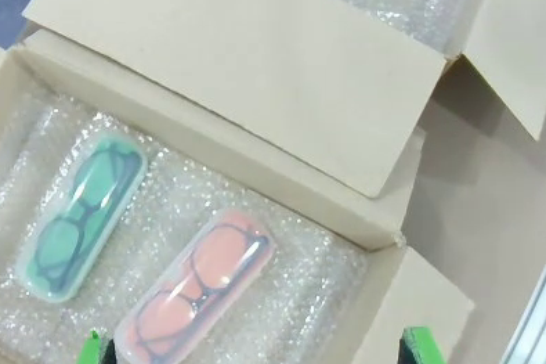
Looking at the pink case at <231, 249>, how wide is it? My estimate is 2.5 in.
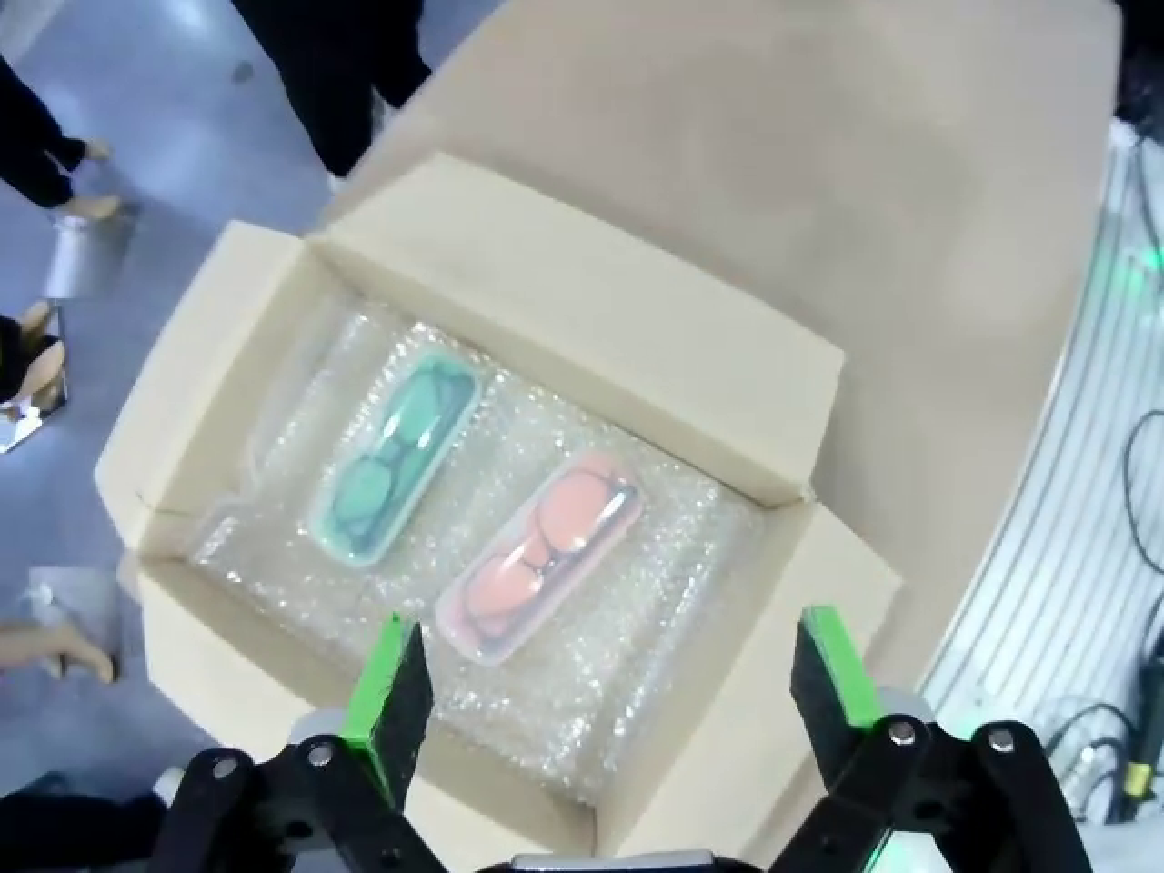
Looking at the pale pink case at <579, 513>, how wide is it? My estimate is 2.5 in.
